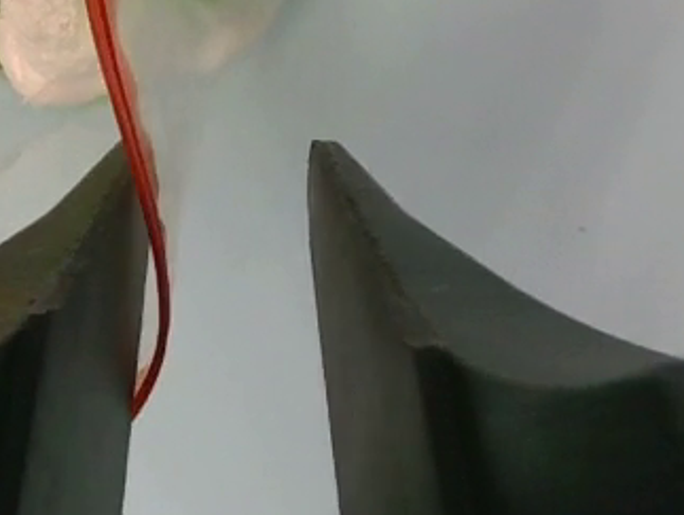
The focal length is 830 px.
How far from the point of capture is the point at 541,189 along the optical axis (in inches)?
11.81

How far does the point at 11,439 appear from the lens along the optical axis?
2.63 inches

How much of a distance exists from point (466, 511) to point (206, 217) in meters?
0.257

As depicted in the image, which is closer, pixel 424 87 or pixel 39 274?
pixel 39 274

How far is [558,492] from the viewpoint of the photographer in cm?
5.0

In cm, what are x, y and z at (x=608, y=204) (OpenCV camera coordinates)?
(9.1, -1.9, 29.9)

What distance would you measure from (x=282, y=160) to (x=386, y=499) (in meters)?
0.224

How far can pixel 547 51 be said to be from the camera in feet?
0.958

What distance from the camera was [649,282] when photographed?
30.3 centimetres

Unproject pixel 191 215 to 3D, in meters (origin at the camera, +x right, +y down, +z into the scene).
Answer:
(-0.057, -0.016, 0.312)

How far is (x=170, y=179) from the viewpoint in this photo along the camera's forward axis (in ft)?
1.013

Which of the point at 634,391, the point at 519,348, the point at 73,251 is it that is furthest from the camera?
the point at 73,251

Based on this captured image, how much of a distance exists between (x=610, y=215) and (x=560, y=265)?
0.080 feet

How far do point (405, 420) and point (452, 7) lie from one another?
239mm

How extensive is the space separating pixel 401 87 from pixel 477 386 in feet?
0.815

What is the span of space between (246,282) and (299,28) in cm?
9.7

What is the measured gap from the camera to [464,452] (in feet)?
0.208

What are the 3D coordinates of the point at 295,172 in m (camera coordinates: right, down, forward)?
(-0.017, -0.031, 0.306)

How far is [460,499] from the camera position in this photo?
0.214ft

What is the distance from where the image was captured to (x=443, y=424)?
0.219 ft

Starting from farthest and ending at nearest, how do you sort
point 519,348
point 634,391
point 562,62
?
point 562,62 → point 519,348 → point 634,391

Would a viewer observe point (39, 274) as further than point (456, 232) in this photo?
No

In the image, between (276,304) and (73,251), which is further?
(276,304)
